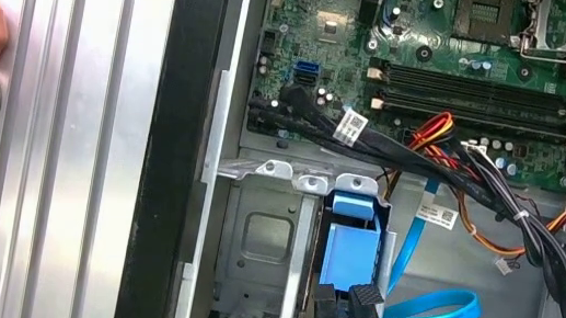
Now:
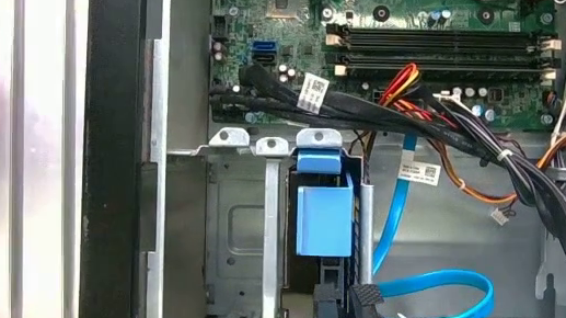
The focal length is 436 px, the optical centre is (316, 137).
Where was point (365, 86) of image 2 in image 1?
[396, 121]
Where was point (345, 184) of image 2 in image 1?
[373, 227]
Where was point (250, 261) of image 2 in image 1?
[260, 267]
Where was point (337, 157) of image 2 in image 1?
[371, 204]
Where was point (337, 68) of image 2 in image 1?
[374, 101]
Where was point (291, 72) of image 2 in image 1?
[329, 97]
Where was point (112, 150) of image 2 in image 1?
[169, 167]
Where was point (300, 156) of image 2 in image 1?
[337, 197]
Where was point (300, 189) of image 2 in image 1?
[332, 226]
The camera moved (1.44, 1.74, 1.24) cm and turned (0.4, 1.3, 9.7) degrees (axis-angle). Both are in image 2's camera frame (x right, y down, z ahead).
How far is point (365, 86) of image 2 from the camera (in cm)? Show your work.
In image 1: (396, 121)
Lens distortion: small
Without the rotation = (396, 121) rotated by (-0.4, -1.3, -9.7) degrees = (382, 112)
Disparity in y = 112 - 86 = 26 px
Pixels from centre = 112 - 137 = -25 px
Depth = (focal length * move down - pixels from centre * move ahead) / disparity = (436 * 1.74 - (-25) * 1.24) / 26 = (758.64 - (-31)) / 26 = 789.64 / 26 = 30.4 cm
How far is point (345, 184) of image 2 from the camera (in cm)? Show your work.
In image 1: (373, 227)
Lens distortion: small
Without the rotation = (373, 227) rotated by (-0.4, -1.3, -9.7) degrees = (378, 220)
Disparity in y = 220 - 184 = 36 px
Pixels from centre = 220 - 137 = 83 px
Depth = (focal length * move down - pixels from centre * move ahead) / disparity = (436 * 1.74 - 83 * 1.24) / 36 = (758.64 - 102.92) / 36 = 655.72 / 36 = 18.2 cm
